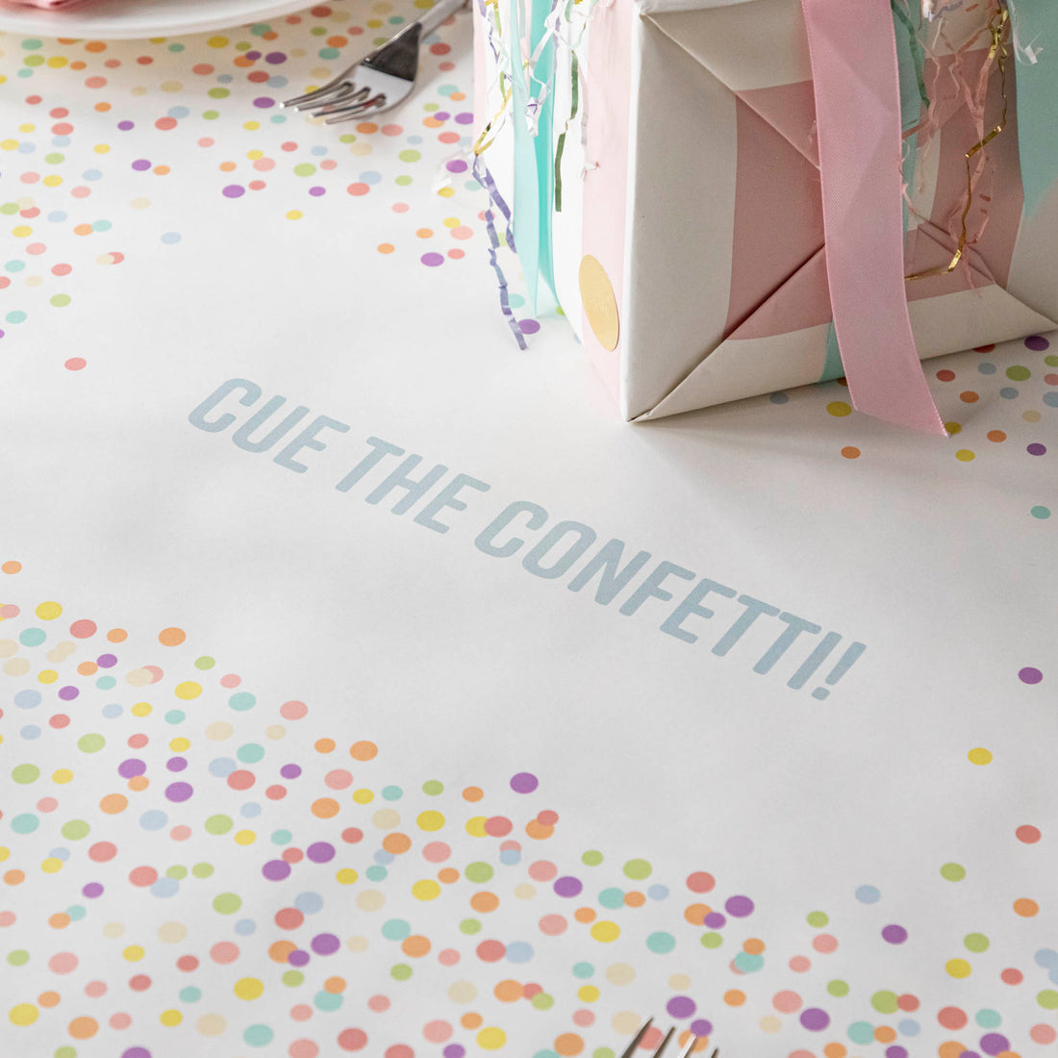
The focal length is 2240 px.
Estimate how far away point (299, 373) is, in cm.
85.5
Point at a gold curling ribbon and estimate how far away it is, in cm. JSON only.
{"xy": [980, 146], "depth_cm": 80.3}
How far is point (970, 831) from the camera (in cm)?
70.6
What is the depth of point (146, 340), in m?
0.87
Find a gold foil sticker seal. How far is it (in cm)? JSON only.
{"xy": [599, 303], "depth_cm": 82.6}
